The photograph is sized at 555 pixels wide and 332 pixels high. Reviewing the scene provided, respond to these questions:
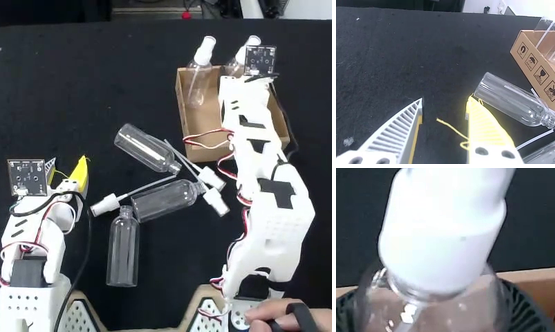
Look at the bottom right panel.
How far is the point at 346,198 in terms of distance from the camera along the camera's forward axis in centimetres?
23.5

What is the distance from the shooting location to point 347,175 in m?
0.246

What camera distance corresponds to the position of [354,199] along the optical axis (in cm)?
23.5

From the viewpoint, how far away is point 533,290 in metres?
0.155

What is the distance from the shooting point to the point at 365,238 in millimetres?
218

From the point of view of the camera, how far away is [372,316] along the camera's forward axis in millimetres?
106

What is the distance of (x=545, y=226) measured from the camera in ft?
0.752
